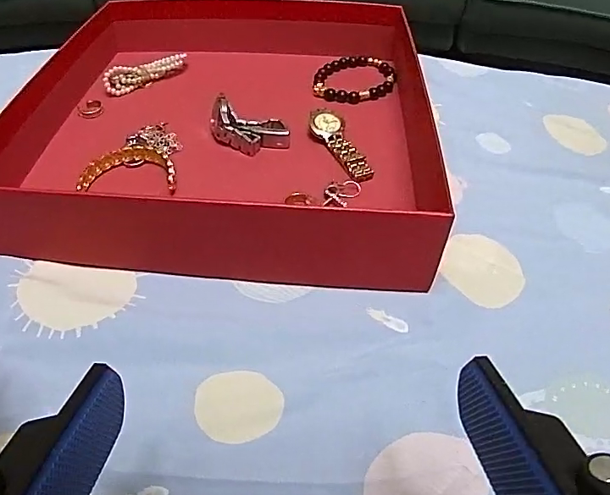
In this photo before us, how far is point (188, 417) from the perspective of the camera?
0.193m

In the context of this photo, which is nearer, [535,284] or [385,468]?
[385,468]

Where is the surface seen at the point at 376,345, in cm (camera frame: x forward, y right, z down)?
(21.9, 3.1, 4.2)

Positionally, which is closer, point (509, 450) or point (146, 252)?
point (509, 450)

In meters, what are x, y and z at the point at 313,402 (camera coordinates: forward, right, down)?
(0.200, 0.004, 0.061)

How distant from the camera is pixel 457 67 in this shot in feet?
1.297

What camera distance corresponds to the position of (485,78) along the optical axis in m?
0.386

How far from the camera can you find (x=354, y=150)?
30.3 cm

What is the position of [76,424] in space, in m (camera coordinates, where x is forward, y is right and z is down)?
(0.086, -0.042, 0.033)

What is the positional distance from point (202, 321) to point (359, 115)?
18.7 cm

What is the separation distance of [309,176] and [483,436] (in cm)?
21.6

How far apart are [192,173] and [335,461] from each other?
183 mm

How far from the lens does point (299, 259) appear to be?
0.228 metres

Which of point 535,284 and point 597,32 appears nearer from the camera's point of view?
point 535,284

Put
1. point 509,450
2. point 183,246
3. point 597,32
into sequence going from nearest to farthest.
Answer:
point 509,450 → point 183,246 → point 597,32

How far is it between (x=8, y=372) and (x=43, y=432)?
146 millimetres

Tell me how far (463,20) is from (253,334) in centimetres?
85.6

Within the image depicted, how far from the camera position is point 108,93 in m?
0.357

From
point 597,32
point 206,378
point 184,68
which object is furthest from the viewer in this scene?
point 597,32

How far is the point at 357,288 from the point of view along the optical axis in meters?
0.239

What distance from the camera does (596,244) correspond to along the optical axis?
0.263 meters

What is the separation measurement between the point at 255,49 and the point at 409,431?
0.320 m

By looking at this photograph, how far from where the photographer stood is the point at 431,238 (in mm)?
212
